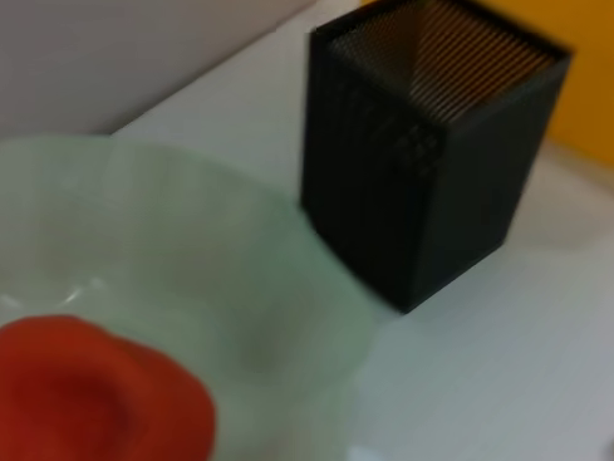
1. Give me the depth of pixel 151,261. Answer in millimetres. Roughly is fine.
335 millimeters
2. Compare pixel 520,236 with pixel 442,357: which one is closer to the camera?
pixel 442,357
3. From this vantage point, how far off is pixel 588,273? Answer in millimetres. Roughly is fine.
368 millimeters
